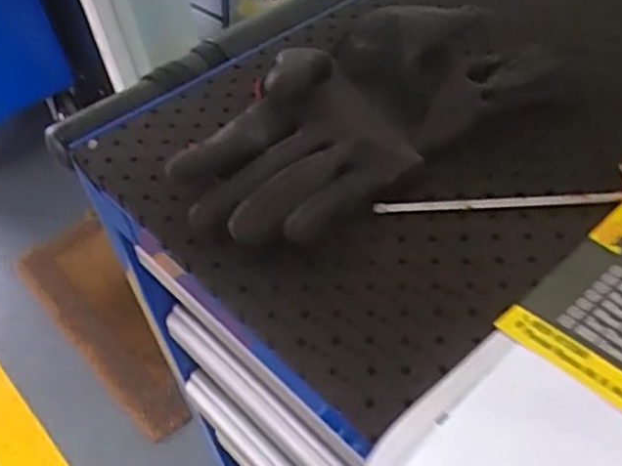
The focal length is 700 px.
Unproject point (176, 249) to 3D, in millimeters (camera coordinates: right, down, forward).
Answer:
(-70, 9, 367)

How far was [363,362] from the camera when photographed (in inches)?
11.92

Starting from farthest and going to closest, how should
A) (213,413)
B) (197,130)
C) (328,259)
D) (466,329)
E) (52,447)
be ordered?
(52,447), (213,413), (197,130), (328,259), (466,329)

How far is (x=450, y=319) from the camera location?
1.009 feet

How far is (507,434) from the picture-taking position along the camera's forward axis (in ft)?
0.867

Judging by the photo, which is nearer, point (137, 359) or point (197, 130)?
point (197, 130)

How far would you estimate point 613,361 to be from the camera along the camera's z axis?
0.280 meters

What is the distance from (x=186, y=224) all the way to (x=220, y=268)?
0.110 feet

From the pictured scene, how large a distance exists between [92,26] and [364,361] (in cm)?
161.6

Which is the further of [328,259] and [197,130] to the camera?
[197,130]

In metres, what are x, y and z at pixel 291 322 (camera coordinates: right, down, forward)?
(-0.009, 0.041, 0.320)

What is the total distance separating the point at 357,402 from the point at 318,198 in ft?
0.347

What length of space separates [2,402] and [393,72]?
1.393m

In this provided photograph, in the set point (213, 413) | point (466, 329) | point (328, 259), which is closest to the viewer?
point (466, 329)

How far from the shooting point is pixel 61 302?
1619 mm

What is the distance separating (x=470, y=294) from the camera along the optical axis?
0.317 meters

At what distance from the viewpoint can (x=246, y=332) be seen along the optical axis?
1.125 feet

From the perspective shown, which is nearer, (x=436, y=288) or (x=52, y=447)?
(x=436, y=288)

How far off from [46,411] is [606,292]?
1410mm

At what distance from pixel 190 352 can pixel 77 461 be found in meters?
1.027

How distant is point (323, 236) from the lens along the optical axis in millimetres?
350

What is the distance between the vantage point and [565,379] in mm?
275

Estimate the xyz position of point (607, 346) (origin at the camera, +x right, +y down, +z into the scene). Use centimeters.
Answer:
(12.4, 4.8, 28.7)
